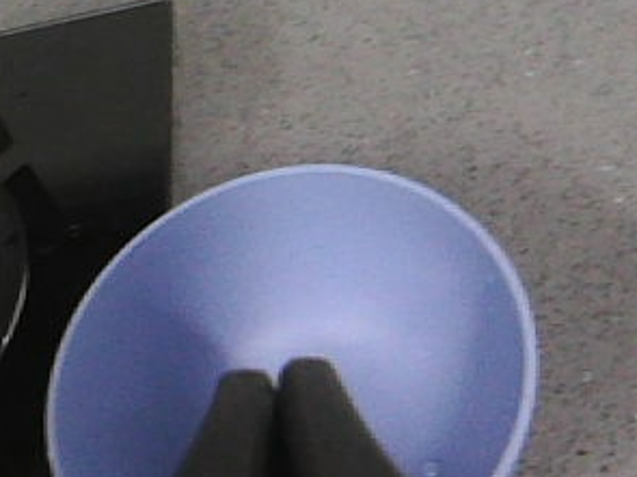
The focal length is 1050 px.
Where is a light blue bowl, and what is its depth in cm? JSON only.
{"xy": [350, 266], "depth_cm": 39.7}
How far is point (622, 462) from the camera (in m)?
0.350
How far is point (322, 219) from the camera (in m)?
0.385
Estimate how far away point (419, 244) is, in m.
0.365
